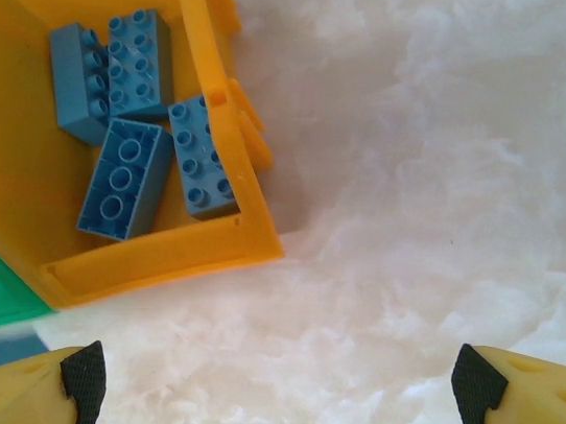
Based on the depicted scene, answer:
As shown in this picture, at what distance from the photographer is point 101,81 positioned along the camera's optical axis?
0.765 feet

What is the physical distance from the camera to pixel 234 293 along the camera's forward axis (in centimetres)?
21.7

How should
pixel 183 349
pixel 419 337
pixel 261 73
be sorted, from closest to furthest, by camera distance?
pixel 419 337, pixel 183 349, pixel 261 73

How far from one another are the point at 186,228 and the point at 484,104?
0.16 m

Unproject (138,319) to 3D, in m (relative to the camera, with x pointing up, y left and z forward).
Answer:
(-0.060, 0.081, 0.226)

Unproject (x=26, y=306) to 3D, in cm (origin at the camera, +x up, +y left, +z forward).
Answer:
(-4.7, 12.8, 20.1)

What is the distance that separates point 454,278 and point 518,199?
48 mm

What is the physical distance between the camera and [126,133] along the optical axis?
0.23 metres

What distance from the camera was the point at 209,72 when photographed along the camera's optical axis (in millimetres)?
156

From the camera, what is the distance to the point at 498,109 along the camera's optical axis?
204 millimetres

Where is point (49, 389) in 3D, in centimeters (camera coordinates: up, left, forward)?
(-3.2, 4.3, 7.4)

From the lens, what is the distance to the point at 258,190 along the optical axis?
0.545ft

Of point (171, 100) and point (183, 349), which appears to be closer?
point (183, 349)

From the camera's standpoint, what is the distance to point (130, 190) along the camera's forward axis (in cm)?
21.5

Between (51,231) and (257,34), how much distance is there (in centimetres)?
15.9

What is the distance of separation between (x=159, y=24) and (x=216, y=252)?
0.15 meters

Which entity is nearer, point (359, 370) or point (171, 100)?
point (359, 370)

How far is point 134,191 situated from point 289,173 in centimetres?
8.4

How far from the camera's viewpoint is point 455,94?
0.21 meters

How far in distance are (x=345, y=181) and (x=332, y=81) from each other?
0.189 feet

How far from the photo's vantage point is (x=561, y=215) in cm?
18.8

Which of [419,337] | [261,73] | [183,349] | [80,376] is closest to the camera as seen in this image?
[80,376]

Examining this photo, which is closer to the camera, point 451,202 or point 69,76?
point 451,202
